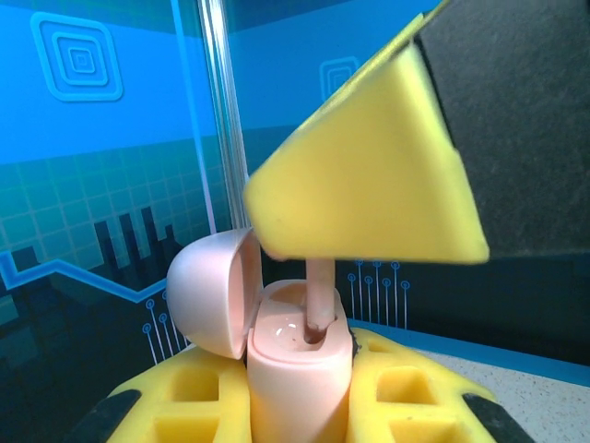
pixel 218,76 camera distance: 73.1cm
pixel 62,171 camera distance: 51.1cm
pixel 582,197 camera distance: 5.1cm
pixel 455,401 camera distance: 6.1cm
